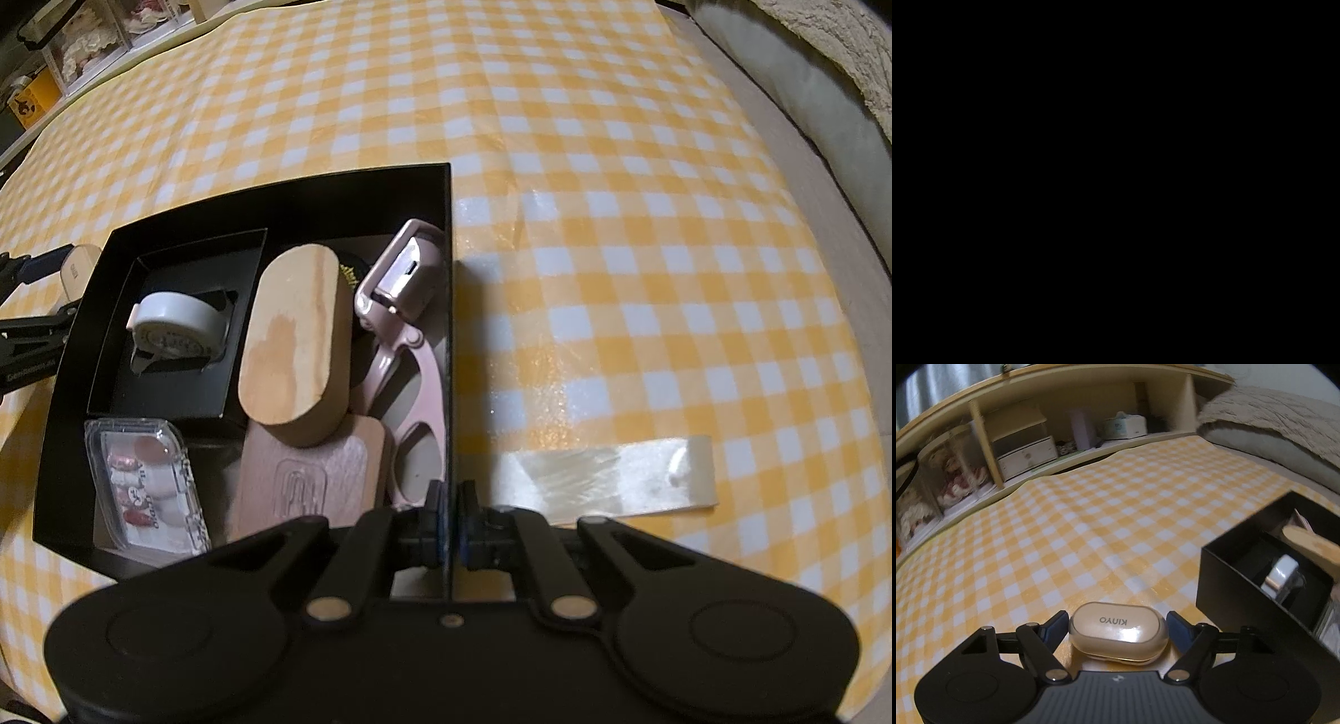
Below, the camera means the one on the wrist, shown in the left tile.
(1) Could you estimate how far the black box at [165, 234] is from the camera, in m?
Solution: That's 0.183m.
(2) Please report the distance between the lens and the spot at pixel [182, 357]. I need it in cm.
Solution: Somewhere near 18.0cm.
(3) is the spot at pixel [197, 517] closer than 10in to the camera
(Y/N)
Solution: Y
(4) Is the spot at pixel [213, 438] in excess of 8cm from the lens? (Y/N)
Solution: Y
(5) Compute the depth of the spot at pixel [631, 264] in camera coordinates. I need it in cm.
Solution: Looks like 20.8cm.
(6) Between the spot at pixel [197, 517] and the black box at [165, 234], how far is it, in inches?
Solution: Looks like 5.9in.
